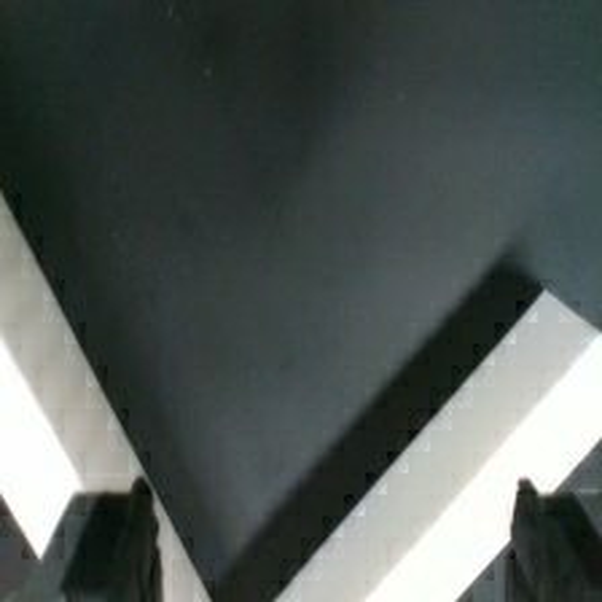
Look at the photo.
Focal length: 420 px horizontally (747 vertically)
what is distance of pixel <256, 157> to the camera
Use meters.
0.148 meters
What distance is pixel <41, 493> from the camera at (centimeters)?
13.4 centimeters
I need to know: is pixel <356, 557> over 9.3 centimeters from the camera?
yes
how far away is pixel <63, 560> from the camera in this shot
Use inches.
2.7 inches
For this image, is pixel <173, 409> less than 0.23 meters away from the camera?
yes
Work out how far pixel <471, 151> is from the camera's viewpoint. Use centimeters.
15.7 centimeters
